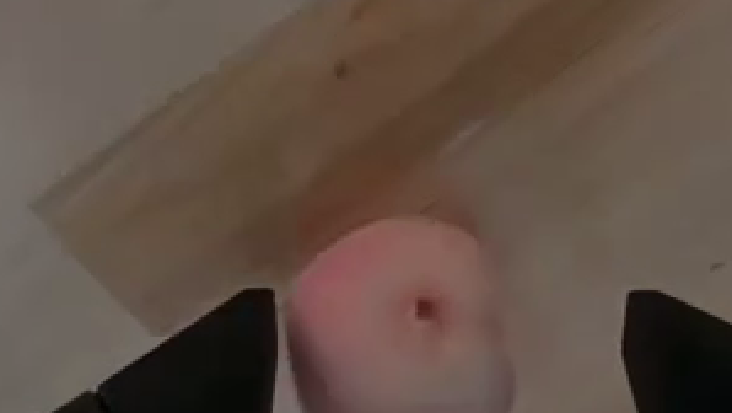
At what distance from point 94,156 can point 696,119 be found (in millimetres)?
78

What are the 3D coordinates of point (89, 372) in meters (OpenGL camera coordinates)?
(-0.041, -0.025, -0.119)

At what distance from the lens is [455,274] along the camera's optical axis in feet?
0.32

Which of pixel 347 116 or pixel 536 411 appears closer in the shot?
pixel 347 116

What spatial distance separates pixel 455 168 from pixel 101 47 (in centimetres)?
4.7

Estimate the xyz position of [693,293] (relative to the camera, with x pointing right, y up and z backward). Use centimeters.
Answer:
(4.8, -1.3, -11.5)

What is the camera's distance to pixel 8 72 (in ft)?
0.32

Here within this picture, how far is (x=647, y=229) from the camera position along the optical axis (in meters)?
0.11

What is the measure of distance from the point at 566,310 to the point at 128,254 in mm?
62

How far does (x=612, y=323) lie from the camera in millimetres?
116

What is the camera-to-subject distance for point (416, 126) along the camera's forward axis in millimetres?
102

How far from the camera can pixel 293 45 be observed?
0.10m

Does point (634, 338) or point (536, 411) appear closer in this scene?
point (634, 338)

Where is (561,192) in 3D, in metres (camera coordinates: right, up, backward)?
(0.026, 0.002, -0.107)

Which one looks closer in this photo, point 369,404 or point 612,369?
point 369,404

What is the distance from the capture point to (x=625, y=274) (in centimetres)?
11.3

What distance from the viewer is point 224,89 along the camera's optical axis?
0.326ft

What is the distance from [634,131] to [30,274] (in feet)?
0.28

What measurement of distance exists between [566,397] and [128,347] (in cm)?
6.6

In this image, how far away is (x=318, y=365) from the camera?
0.318ft
